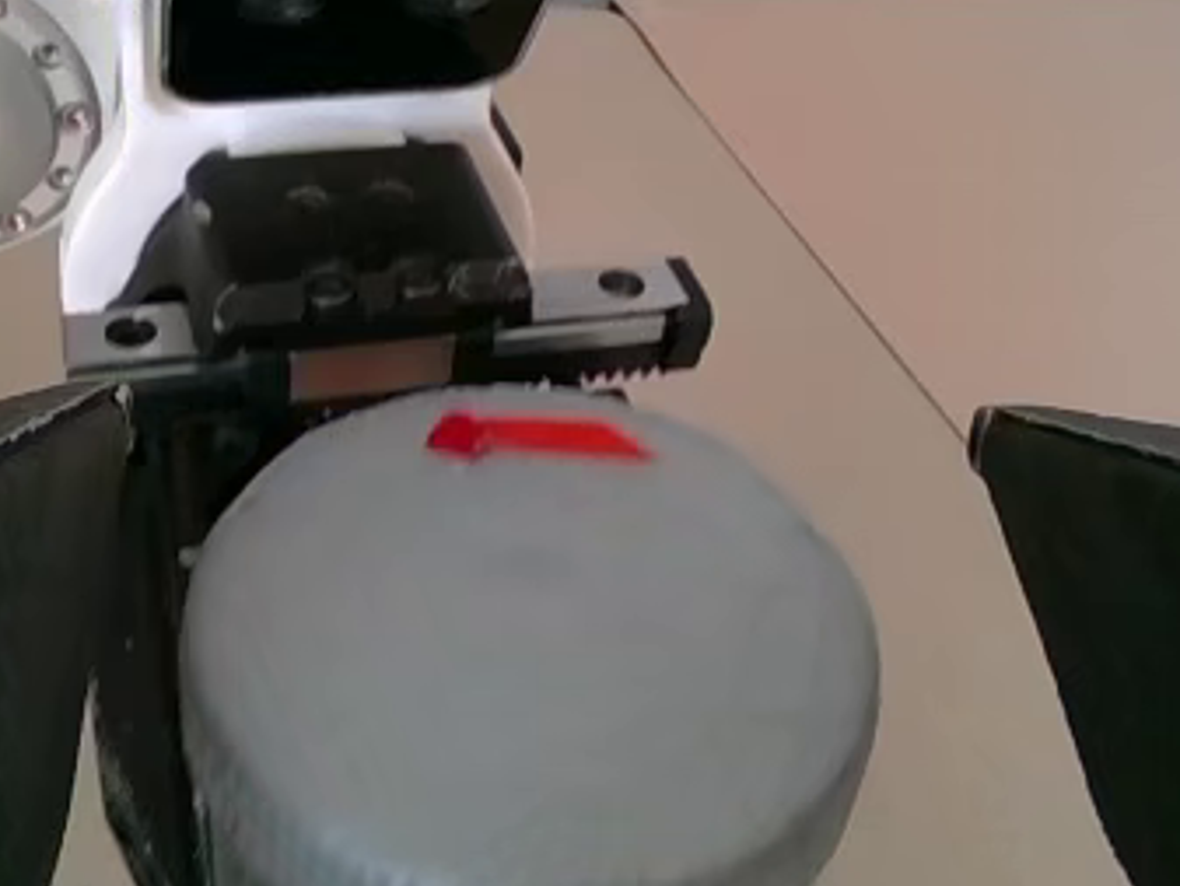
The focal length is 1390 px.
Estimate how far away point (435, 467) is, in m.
0.105
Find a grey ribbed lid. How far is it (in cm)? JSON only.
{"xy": [526, 716], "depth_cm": 8.4}
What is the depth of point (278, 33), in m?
0.141
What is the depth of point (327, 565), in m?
0.094
